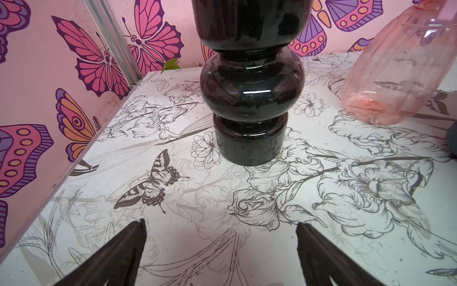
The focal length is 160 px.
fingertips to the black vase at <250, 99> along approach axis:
0.075 m
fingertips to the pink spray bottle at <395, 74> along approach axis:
0.129 m
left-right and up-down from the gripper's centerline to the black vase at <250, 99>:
Right by 0.025 m, up by 0.056 m
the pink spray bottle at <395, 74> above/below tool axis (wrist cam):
Up by 0.069 m
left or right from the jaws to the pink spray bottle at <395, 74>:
Right
